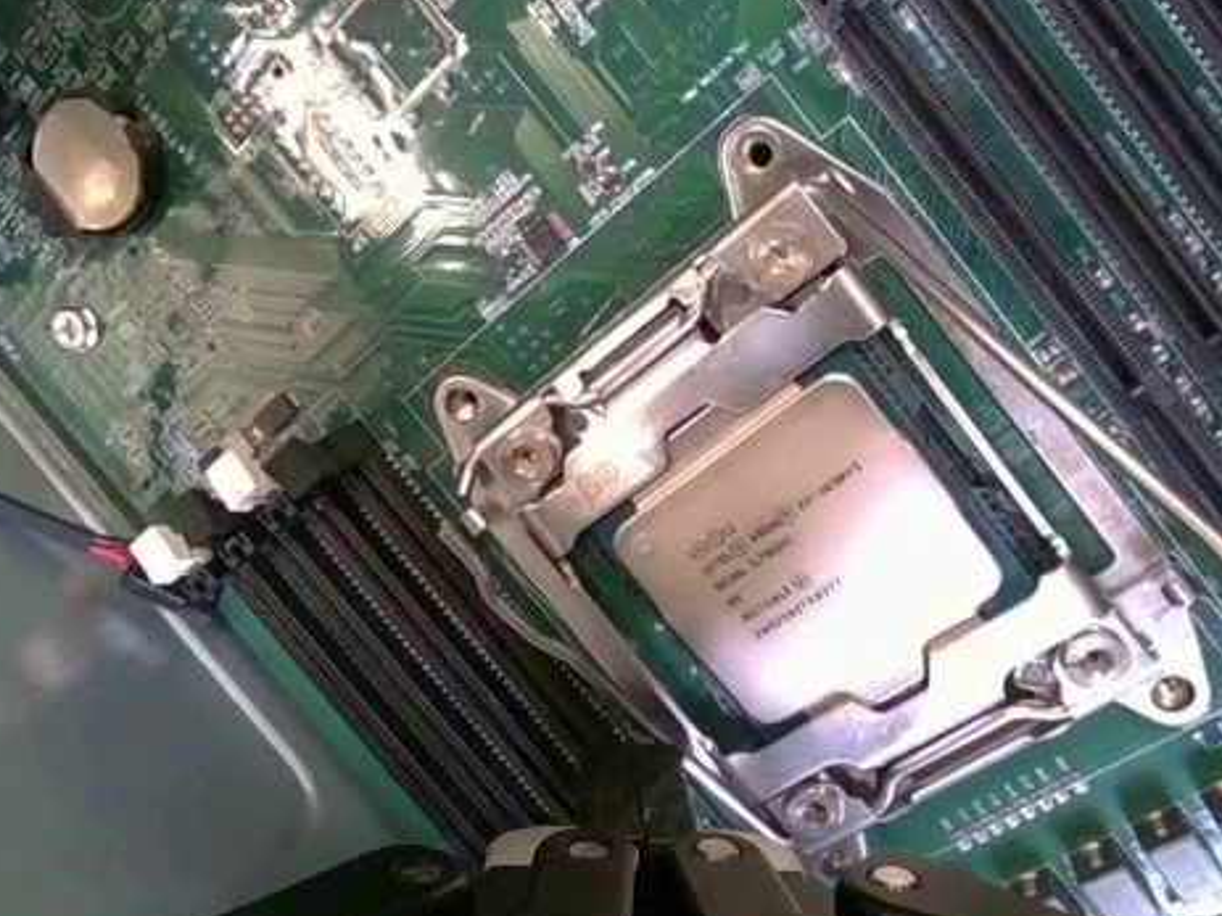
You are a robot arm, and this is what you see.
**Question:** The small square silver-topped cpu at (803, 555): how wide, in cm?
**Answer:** About 4.3 centimetres.

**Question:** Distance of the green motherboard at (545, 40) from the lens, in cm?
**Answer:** Looks like 14.4 centimetres.

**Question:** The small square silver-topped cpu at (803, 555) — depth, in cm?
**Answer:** It's about 14.7 centimetres away.

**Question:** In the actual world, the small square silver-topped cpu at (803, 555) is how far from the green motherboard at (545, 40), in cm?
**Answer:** Around 8.0 centimetres.

